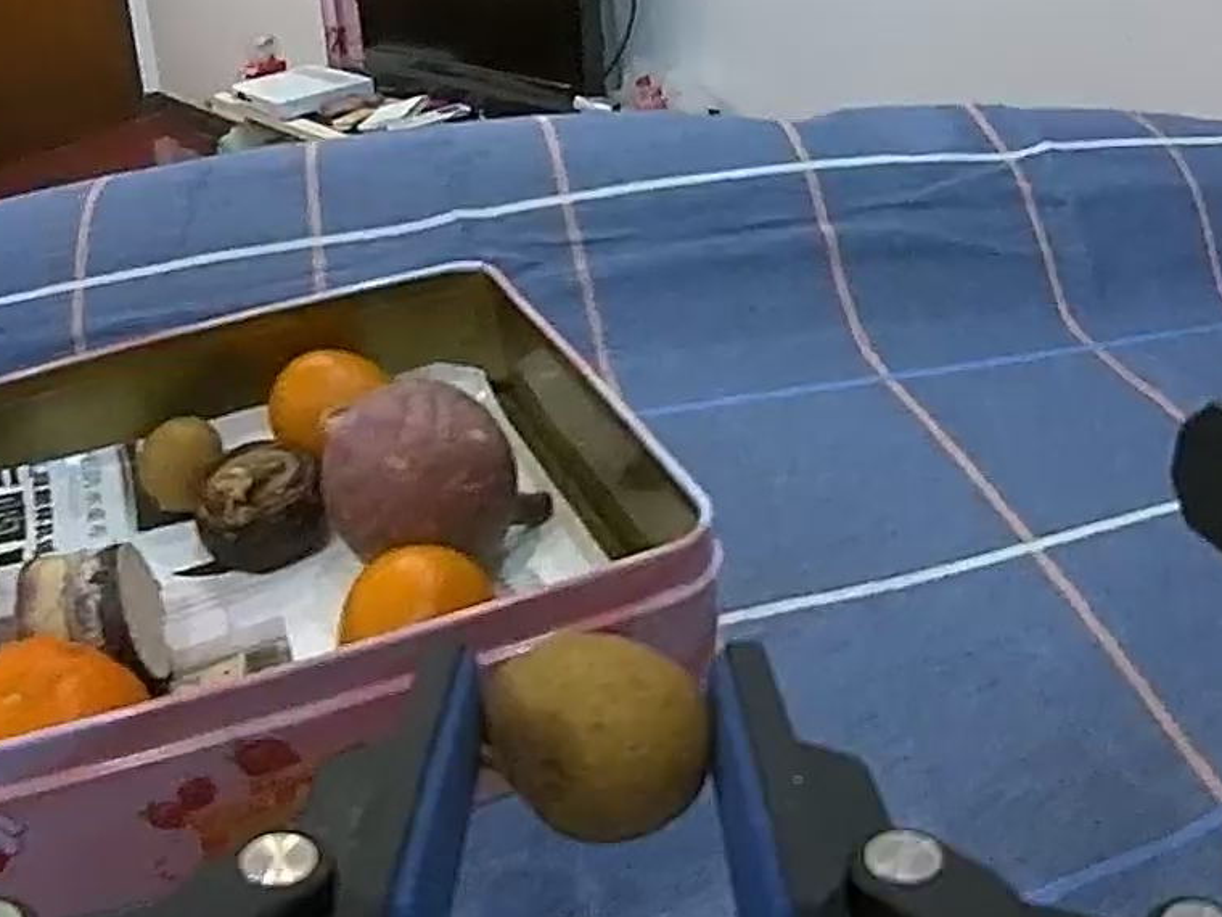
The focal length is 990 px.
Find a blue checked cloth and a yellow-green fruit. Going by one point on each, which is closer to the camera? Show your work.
Blue checked cloth: at (920, 345), depth ≈ 33.3 cm
Yellow-green fruit: at (598, 729), depth ≈ 10.9 cm
Compare the depths: 10.9 < 33.3
Closer to the camera: yellow-green fruit
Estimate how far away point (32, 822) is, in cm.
14.4
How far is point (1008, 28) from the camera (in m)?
1.09
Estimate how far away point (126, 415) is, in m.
0.27
